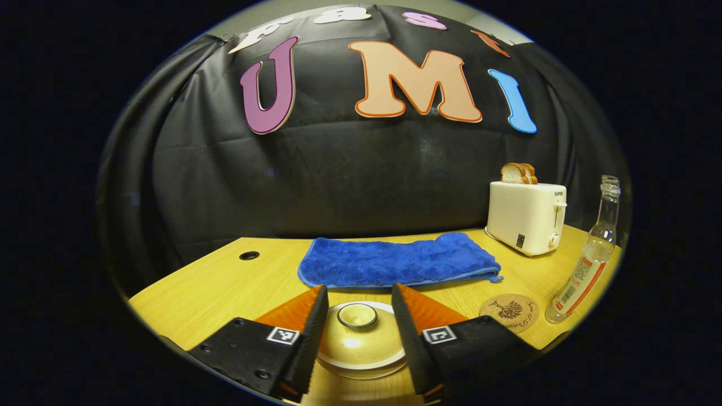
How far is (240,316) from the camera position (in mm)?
155

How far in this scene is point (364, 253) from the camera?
0.308m

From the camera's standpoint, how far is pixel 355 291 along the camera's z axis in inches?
9.30

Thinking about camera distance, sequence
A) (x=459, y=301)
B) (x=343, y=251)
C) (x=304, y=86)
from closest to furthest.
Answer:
(x=459, y=301), (x=343, y=251), (x=304, y=86)

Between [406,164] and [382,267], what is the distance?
0.285m

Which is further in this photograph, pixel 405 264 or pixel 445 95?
pixel 445 95

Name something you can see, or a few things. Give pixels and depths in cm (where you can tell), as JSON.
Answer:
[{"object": "wooden desk", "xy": [225, 282], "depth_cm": 23.2}, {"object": "round cream ceramic teacup lid", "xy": [361, 338]}]

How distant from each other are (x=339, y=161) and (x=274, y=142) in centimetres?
19.4

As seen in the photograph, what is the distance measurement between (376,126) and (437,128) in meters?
0.152

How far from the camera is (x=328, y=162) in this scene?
1.389 feet

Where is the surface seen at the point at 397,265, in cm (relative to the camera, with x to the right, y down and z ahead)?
(5.2, 9.6, 24.4)

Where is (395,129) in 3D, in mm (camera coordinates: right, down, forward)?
(82, -209, 389)

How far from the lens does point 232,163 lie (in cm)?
43.1

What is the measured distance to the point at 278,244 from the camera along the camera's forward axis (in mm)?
455

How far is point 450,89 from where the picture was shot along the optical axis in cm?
33.7

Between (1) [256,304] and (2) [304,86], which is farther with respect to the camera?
(2) [304,86]

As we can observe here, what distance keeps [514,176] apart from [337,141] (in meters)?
0.428

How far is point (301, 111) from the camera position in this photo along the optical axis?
1.262 feet
